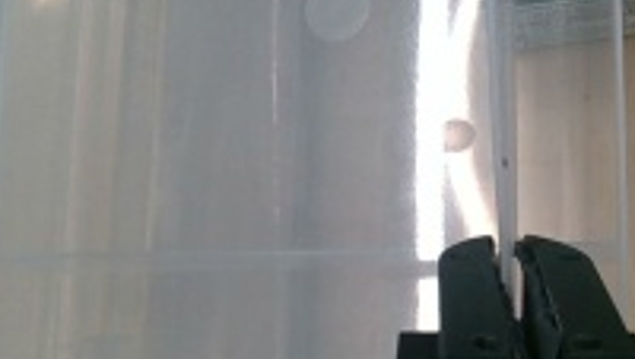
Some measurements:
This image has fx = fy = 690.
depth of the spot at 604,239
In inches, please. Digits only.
9.9
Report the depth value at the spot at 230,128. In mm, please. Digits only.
220
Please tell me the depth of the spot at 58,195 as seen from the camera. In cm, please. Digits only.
25.1
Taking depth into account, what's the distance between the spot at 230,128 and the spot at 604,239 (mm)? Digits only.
144
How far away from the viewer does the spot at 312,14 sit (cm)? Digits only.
21.0
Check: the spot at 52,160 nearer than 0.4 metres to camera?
Yes.
